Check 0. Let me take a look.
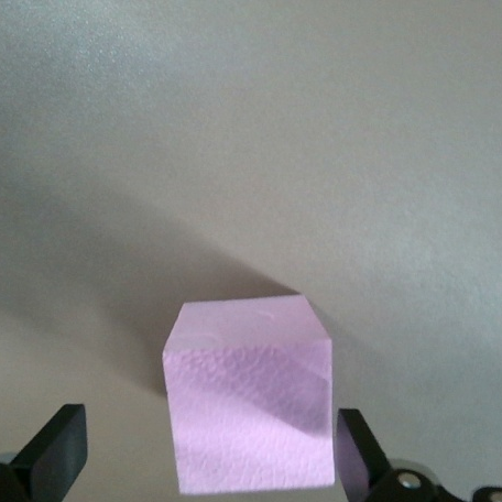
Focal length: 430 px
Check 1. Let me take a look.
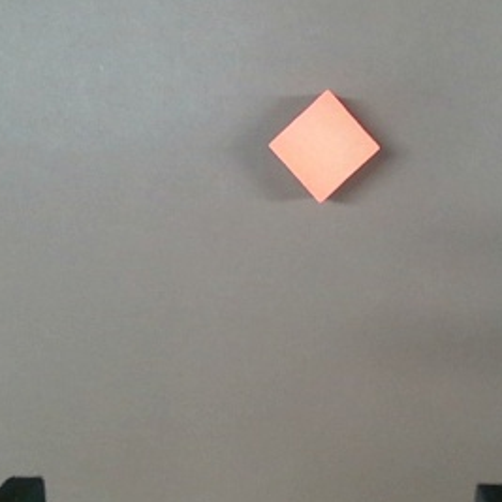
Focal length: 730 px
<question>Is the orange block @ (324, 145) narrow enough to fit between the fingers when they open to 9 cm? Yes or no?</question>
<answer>yes</answer>
